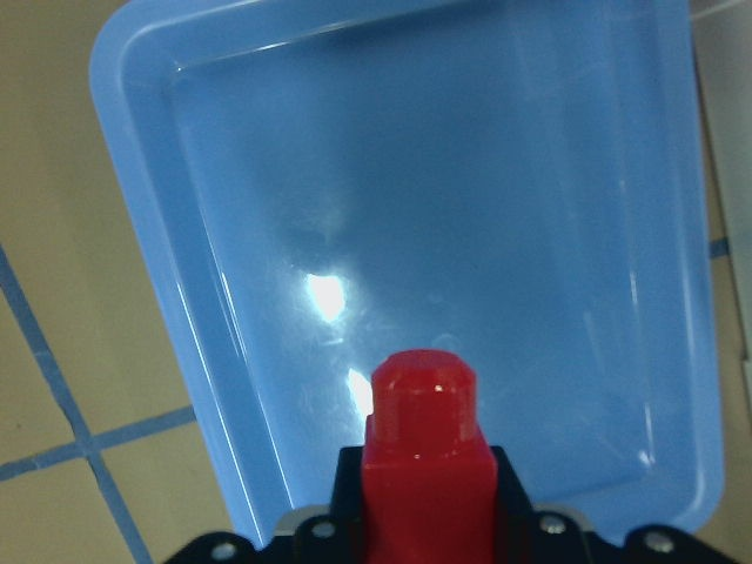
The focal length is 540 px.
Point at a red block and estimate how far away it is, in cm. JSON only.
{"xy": [423, 452], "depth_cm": 12.7}
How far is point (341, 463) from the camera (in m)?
0.146
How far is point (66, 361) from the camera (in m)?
0.290
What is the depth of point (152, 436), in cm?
30.1
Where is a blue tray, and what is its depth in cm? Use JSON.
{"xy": [470, 210], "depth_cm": 28.4}
